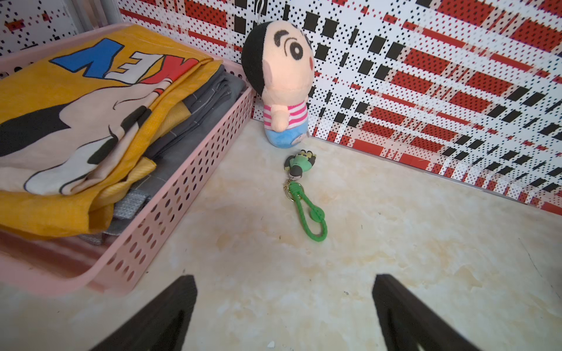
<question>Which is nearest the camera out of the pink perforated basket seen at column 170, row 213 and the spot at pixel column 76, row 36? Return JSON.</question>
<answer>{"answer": "pink perforated basket seen at column 170, row 213"}</answer>
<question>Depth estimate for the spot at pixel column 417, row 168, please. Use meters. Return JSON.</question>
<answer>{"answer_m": 0.474}</answer>
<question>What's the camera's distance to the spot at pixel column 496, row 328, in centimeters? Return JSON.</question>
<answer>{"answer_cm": 25.5}</answer>
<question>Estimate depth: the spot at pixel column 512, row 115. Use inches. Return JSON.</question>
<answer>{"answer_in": 14.4}</answer>
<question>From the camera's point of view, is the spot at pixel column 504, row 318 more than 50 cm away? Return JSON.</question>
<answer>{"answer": false}</answer>
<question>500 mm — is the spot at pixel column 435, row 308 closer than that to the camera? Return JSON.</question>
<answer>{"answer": true}</answer>
